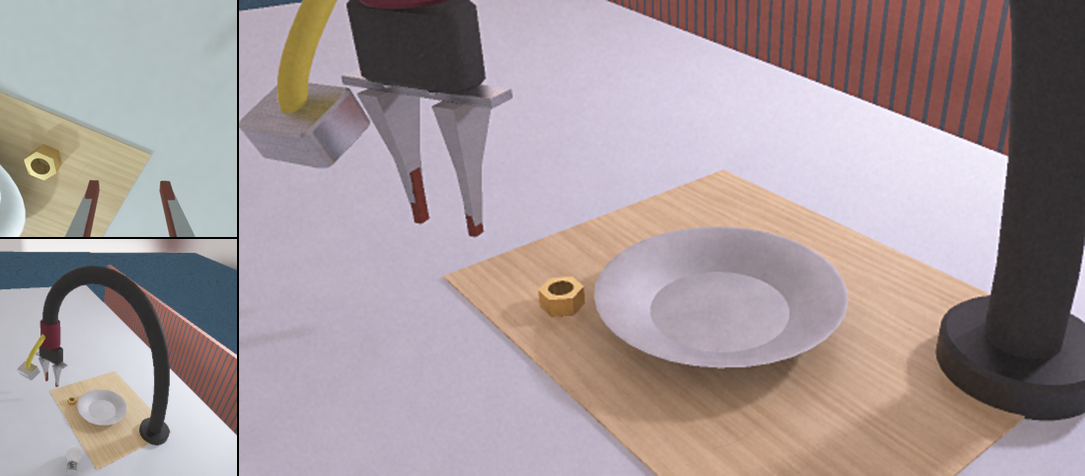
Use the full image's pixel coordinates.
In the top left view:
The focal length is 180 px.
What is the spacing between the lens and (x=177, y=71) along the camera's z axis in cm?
13.3

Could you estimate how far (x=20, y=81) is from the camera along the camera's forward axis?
0.14m

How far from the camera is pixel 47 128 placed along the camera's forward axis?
154mm

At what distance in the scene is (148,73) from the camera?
13.5cm

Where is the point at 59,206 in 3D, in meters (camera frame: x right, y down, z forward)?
(-0.063, 0.093, 0.187)

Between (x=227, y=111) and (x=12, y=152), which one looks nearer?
(x=227, y=111)

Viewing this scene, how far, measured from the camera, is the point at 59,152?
0.529ft

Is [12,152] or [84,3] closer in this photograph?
[84,3]

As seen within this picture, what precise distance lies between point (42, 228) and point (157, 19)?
0.779 feet

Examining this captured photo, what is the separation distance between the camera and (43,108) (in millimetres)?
150

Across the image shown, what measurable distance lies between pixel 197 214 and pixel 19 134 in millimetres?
192

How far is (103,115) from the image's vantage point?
0.15 m

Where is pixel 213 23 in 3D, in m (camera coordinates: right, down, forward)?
(0.065, -0.065, 0.120)

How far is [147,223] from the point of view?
0.628ft

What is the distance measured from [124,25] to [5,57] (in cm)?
9.4

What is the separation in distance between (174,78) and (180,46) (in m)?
0.02

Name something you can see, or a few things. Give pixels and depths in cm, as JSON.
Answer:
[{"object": "nut", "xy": [41, 168], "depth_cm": 16.3}]
